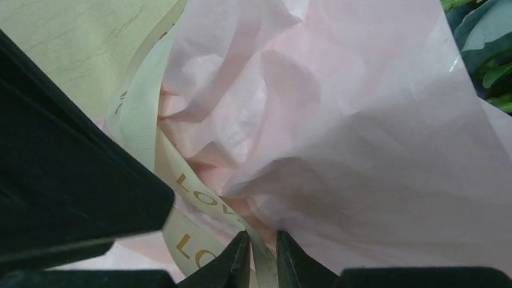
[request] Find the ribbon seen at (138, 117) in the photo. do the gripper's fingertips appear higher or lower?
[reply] The gripper's fingertips are lower in the photo.
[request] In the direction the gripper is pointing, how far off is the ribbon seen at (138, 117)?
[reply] 2.8 centimetres or so.
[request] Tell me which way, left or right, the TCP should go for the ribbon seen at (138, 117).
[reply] Looks like left.
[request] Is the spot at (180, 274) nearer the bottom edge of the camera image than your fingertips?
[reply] Yes.
